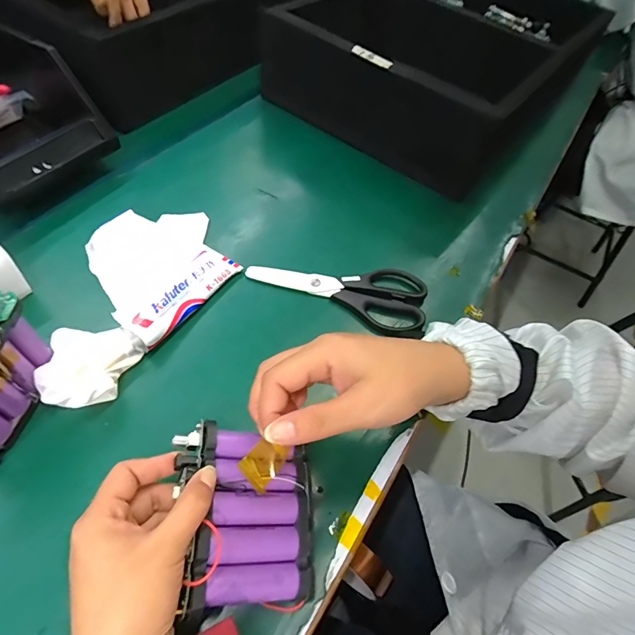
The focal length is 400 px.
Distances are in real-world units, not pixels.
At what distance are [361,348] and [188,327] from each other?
219 mm

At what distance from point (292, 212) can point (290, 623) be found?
416mm

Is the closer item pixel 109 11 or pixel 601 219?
pixel 109 11

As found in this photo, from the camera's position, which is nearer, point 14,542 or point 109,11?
point 14,542

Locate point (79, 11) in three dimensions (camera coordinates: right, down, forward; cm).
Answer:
(-28.6, -36.7, 48.5)

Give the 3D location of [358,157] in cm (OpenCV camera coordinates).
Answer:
(5.8, -22.4, 56.6)

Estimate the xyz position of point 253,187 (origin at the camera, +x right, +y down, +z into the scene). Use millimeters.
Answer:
(-84, -169, 527)

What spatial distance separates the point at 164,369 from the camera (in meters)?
0.37

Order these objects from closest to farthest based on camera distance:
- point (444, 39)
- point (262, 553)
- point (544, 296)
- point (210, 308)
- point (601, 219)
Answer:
point (262, 553), point (210, 308), point (444, 39), point (601, 219), point (544, 296)

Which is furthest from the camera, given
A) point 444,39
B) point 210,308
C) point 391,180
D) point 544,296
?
point 544,296

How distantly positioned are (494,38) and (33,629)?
2.857 ft

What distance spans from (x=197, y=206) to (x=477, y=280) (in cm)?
34.1

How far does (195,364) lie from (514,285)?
1.44 metres

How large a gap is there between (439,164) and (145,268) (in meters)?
0.41

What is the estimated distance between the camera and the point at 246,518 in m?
0.27

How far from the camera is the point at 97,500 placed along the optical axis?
0.24m

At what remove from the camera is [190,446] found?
289 mm

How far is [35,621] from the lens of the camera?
260mm

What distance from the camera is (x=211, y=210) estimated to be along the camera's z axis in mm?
485

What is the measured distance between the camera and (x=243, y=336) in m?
0.40

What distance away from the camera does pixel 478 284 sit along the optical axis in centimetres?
46.0

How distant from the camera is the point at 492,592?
37.8 centimetres
